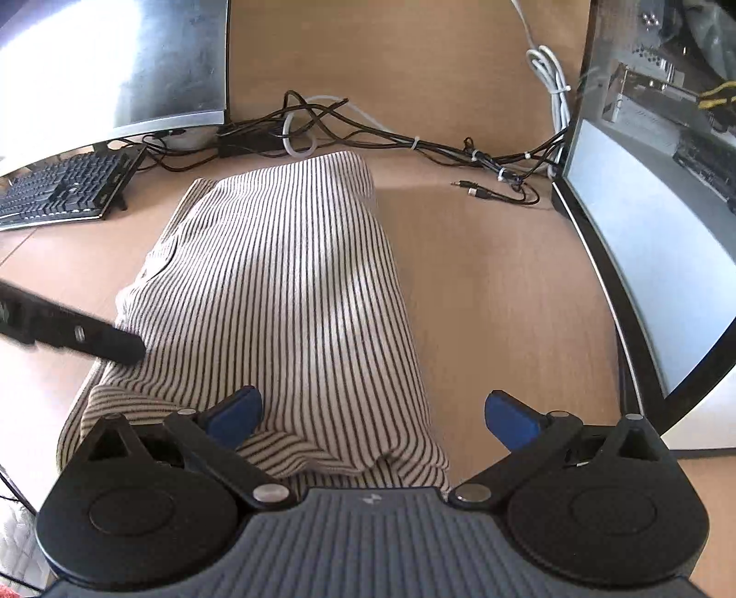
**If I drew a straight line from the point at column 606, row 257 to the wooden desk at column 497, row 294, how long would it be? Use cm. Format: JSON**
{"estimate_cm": 12.1}

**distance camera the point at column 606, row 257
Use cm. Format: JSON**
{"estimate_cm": 26.5}

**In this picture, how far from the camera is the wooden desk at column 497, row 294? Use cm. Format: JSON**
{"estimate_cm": 26.5}

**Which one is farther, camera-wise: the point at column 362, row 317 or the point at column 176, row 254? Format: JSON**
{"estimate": "point at column 176, row 254"}

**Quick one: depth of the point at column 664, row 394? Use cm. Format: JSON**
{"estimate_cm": 16.0}

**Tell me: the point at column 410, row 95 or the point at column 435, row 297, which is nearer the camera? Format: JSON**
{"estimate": "point at column 435, row 297"}

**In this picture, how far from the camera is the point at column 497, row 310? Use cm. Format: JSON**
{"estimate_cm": 25.2}

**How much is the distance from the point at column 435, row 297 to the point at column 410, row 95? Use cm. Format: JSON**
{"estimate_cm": 33.1}

